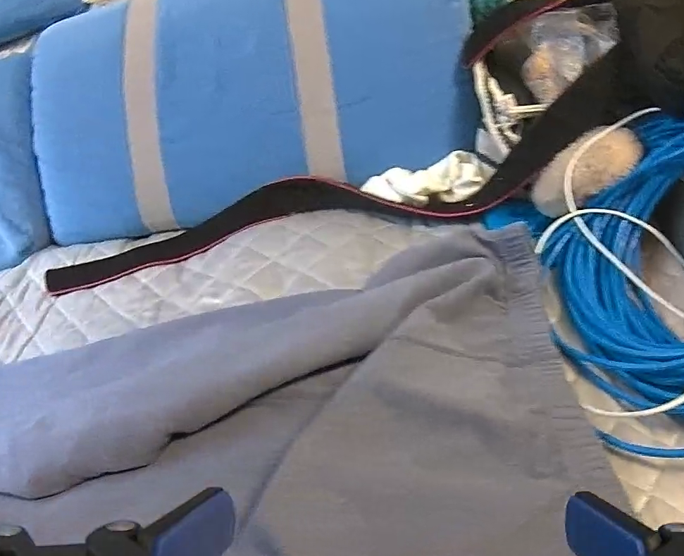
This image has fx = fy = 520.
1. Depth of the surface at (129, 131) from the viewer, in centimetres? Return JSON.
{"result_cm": 62.3}
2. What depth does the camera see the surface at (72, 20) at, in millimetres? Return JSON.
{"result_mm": 624}
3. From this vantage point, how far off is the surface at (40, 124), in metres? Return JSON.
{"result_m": 0.635}
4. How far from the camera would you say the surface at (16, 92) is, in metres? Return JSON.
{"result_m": 0.646}
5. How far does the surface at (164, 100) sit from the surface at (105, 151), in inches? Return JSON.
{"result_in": 4.1}
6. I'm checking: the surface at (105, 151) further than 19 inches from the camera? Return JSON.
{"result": true}
